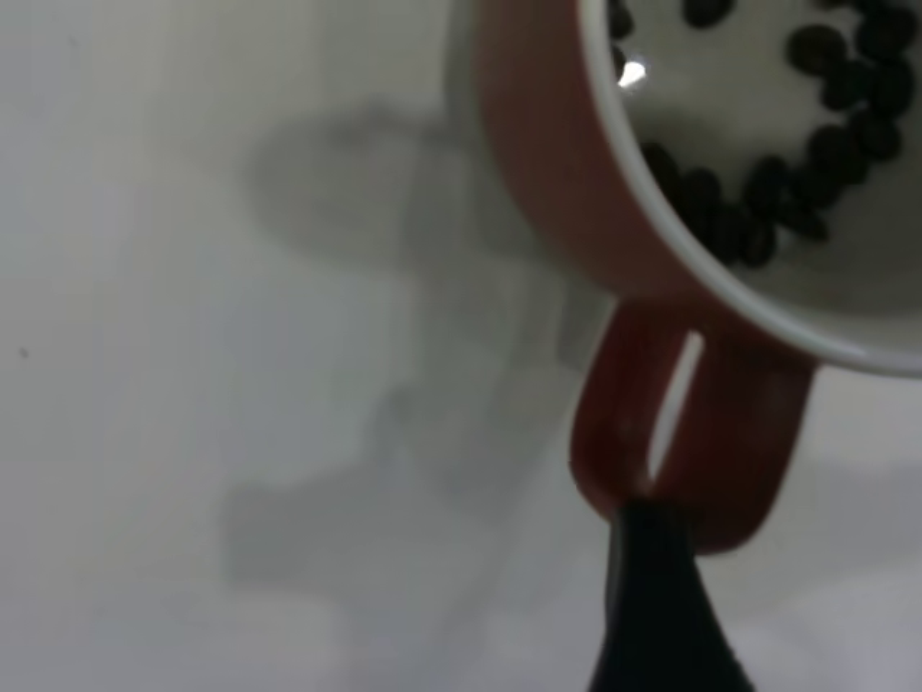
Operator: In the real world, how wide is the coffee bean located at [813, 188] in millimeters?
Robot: 10 mm
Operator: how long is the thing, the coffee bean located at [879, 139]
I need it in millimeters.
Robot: 12 mm
